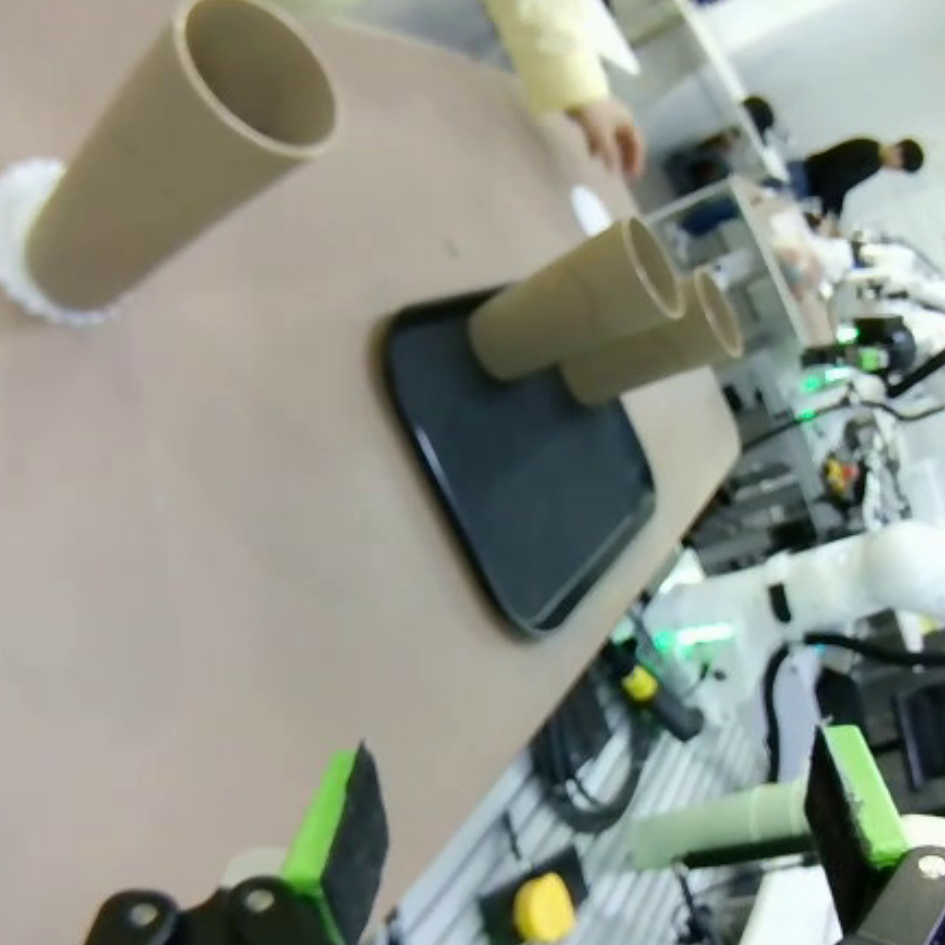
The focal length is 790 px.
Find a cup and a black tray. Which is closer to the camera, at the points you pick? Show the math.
Cup: pixel (608, 288), depth ≈ 55.4 cm
Black tray: pixel (541, 475), depth ≈ 66.0 cm
Comparison: 55.4 < 66.0
Closer to the camera: cup
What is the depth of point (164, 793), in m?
0.310
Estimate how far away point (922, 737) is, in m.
3.267
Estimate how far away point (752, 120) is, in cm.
285.7
